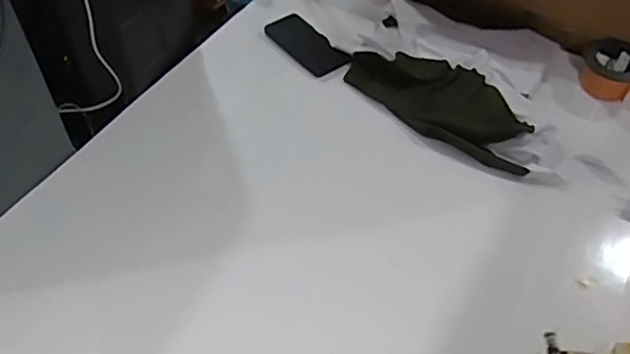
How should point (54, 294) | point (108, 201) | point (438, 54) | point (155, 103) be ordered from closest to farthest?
point (54, 294)
point (108, 201)
point (155, 103)
point (438, 54)

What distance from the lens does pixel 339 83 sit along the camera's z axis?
93.4 cm

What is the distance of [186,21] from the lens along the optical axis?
1.015m

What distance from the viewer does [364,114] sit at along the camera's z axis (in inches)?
35.24

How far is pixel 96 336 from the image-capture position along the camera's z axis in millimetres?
675

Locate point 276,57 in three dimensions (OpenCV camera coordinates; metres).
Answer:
(-0.068, -0.213, 0.984)

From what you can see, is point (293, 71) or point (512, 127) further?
point (293, 71)

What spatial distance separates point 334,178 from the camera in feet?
2.884

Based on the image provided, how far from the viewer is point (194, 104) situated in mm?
901

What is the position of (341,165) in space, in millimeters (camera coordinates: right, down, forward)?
(42, -18, 881)

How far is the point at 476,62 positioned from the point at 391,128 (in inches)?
9.03

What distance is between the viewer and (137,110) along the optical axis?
2.846ft

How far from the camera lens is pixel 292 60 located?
0.981 m

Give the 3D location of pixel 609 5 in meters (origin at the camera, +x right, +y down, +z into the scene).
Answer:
(0.522, -0.303, 0.991)

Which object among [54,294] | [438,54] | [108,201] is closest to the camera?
[54,294]

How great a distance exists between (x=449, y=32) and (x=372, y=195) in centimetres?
37.5

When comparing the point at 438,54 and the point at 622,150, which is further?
the point at 438,54

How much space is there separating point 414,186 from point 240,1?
0.599 metres

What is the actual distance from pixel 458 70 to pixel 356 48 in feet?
0.614

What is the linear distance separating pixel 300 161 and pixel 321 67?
0.187m

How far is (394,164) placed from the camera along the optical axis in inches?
34.08

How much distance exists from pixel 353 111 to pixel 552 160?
31.2 centimetres
